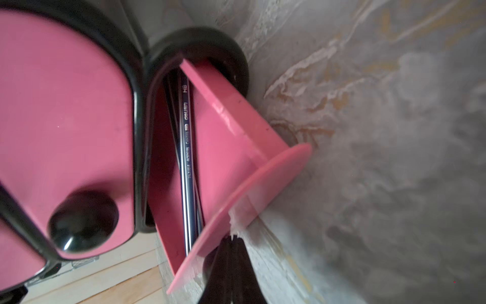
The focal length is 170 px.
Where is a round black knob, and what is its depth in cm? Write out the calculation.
Location: (83, 221)
Endpoints: (63, 201), (103, 242)
Apparent size = sqrt((103 - 63)^2 + (242 - 201)^2) = 57 px
Real size ≈ 3.0 cm
Depth = focal length * real size / apparent size = 170 * 3.0 / 57 = 8.9 cm
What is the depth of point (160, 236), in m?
0.167
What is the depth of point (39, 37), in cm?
5.1
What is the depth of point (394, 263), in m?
0.061
